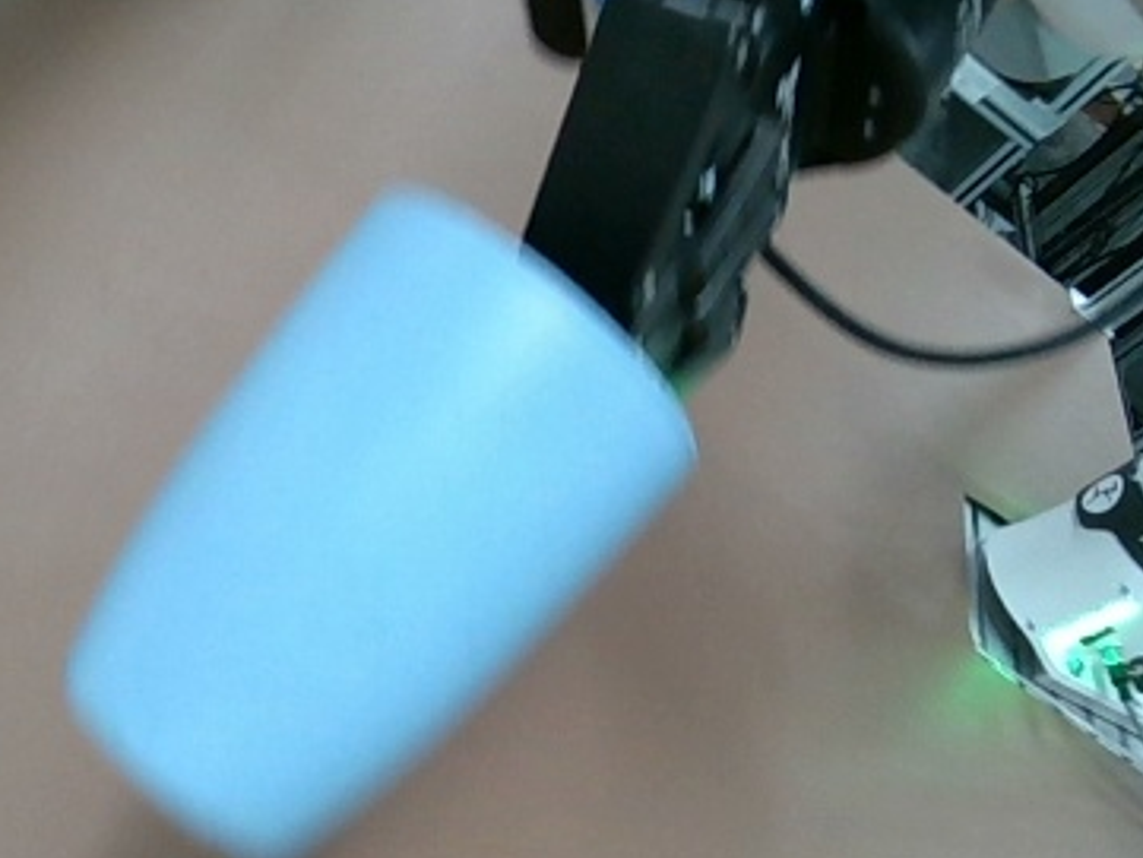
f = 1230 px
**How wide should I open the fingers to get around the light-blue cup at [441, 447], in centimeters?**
roughly 8.3 cm

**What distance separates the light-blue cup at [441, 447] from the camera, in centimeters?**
Around 23.3 cm.

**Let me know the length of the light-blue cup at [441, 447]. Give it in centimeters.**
I'd put the light-blue cup at [441, 447] at 13.2 cm.

